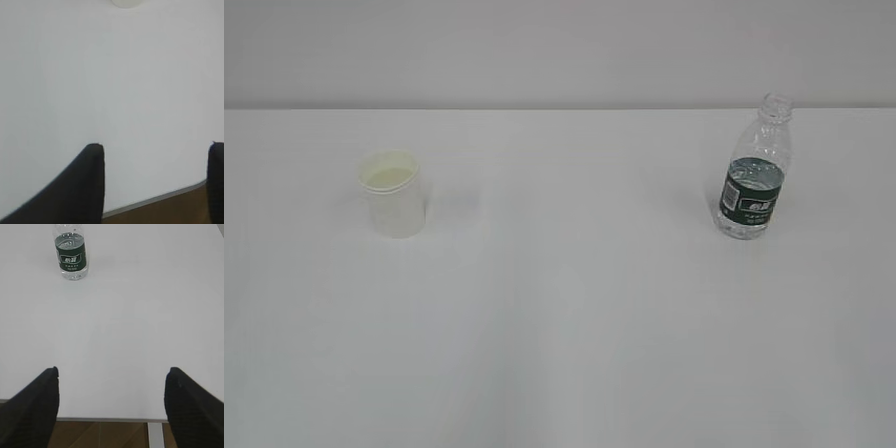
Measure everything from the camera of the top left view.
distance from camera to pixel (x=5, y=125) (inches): 16.4
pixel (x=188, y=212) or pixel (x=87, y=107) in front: pixel (x=87, y=107)
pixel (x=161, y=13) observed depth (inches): 20.1
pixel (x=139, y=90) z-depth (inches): 17.0
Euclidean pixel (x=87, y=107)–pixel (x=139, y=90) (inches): 2.8
